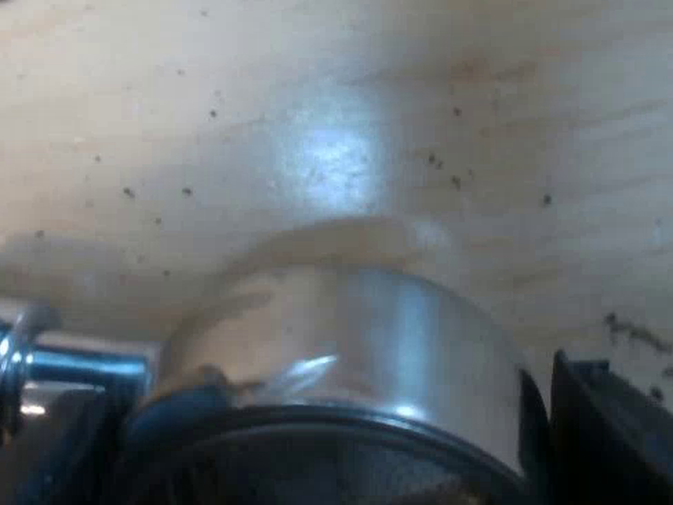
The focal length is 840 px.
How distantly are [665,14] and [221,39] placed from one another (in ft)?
0.209

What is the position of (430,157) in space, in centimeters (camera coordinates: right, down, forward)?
(1.4, -1.4, 12.8)

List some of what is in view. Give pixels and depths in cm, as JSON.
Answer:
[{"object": "round metal basket", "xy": [341, 351], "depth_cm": 9.6}]

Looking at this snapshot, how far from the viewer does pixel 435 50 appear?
0.408 ft

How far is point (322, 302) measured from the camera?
106mm

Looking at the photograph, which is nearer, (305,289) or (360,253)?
(305,289)

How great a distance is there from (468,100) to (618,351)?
45 mm

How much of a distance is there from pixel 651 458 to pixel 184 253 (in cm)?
7.7

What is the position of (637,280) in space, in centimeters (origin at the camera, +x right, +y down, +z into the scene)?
(4.5, 0.4, 12.8)

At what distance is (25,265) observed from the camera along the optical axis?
0.137 metres

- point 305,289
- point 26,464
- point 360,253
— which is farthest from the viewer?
point 360,253

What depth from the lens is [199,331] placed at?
0.368ft

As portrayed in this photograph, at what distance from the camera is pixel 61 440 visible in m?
0.088

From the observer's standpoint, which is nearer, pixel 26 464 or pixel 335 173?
pixel 26 464

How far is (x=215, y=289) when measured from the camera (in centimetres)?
13.4

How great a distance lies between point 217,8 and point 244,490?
72 millimetres

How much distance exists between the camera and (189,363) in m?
0.105

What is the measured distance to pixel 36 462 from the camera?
0.273 feet
